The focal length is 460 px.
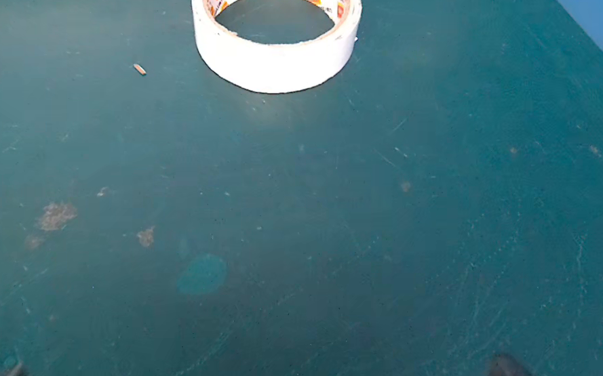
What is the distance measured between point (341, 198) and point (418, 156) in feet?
0.15

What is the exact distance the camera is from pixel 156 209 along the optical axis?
0.20 meters

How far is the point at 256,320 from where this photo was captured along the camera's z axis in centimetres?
17.8

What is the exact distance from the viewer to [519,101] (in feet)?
0.83

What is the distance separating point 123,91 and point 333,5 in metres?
0.13

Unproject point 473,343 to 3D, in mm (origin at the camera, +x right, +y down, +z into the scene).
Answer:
(61, 51, 185)

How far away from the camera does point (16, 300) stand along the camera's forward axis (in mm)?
169

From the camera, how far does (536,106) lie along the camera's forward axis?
251 millimetres

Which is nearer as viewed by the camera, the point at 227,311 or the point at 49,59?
the point at 227,311

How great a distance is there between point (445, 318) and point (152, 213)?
12.3 cm

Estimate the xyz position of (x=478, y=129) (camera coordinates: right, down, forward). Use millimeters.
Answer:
(86, -29, 240)

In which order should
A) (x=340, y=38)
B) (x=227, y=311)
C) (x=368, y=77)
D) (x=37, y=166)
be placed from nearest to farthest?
(x=227, y=311)
(x=37, y=166)
(x=340, y=38)
(x=368, y=77)

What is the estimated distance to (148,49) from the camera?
0.25 m

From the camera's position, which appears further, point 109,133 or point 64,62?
point 64,62

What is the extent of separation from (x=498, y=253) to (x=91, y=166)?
180mm

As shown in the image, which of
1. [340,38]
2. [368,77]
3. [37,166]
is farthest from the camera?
[368,77]

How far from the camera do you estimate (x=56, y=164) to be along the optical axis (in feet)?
0.66

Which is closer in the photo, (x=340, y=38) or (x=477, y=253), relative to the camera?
(x=477, y=253)

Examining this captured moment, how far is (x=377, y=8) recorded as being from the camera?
0.28 metres

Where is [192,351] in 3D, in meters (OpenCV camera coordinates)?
(-0.040, 0.054, 0.169)

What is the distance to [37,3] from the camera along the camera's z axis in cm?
25.6

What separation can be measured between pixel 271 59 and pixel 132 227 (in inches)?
3.86

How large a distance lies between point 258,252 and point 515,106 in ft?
0.51
